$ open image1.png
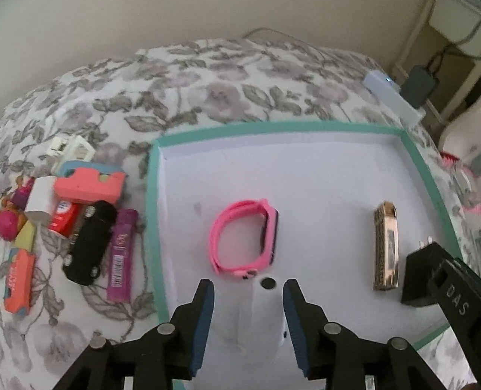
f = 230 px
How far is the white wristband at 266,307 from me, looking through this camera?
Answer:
about 12.0 centimeters
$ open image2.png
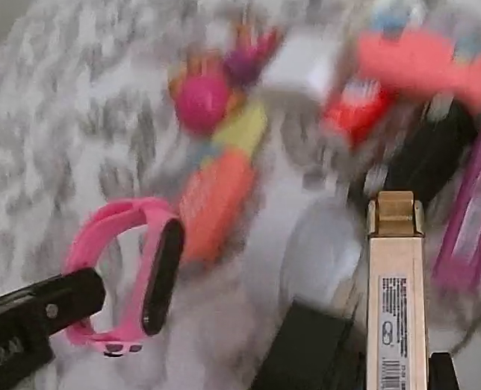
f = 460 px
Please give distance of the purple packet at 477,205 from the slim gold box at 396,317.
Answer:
about 9.0 centimeters
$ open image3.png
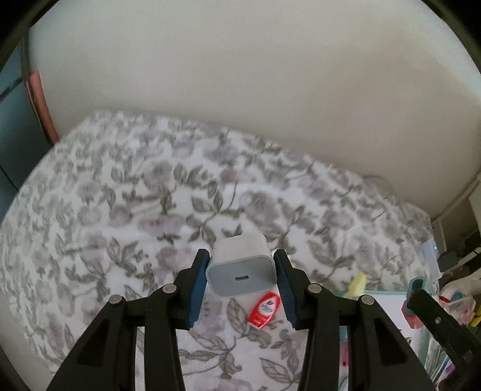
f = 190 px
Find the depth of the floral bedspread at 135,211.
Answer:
about 28.6 centimeters
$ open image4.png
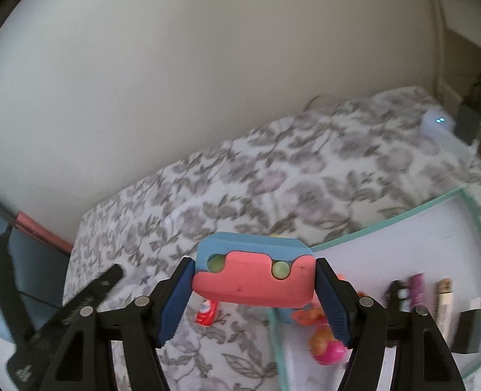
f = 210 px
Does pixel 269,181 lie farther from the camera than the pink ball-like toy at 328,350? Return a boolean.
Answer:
true
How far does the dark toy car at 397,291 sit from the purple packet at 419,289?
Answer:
about 4.0 centimeters
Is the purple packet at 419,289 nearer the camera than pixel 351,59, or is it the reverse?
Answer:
the purple packet at 419,289
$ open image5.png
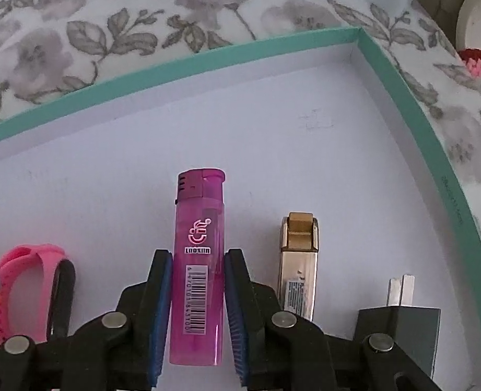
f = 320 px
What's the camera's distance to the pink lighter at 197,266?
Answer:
about 12.0 centimeters
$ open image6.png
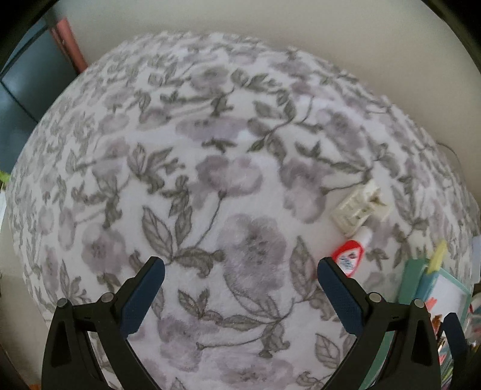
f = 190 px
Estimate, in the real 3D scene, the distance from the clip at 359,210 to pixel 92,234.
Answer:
about 29.5 centimeters
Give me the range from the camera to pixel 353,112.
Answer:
about 20.9 centimeters
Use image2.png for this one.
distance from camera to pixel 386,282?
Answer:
about 11.5 centimeters
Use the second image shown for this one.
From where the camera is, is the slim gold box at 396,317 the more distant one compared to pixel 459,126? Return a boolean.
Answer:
false
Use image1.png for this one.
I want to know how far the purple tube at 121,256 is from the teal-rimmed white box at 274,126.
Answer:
about 18.0 centimeters
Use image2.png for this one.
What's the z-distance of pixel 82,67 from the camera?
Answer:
about 45.5 centimeters
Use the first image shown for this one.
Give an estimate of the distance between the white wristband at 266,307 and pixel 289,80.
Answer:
about 30.2 centimeters
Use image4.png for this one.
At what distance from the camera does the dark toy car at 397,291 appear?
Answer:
about 14.5 centimeters
